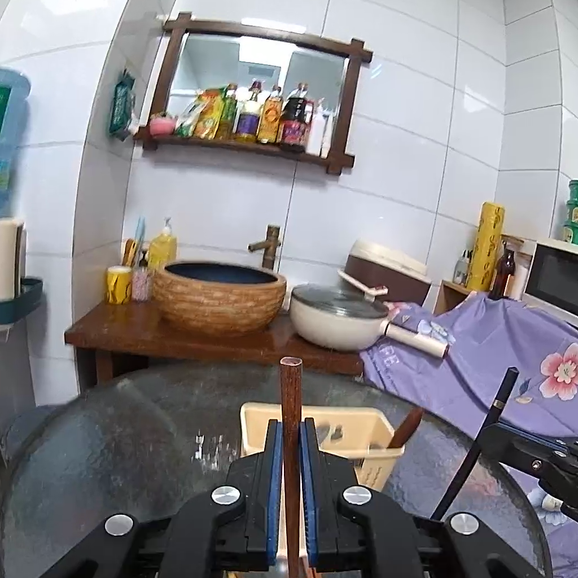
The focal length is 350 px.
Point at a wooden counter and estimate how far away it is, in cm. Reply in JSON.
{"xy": [125, 332], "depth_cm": 81.9}
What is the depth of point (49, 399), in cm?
87.2
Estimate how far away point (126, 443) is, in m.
0.45
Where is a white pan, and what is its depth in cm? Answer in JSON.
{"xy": [339, 315], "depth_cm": 87.1}
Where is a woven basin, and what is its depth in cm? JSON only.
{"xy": [220, 298], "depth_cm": 82.7}
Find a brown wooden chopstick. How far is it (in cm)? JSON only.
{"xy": [291, 406], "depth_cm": 12.2}
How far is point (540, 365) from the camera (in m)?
0.80
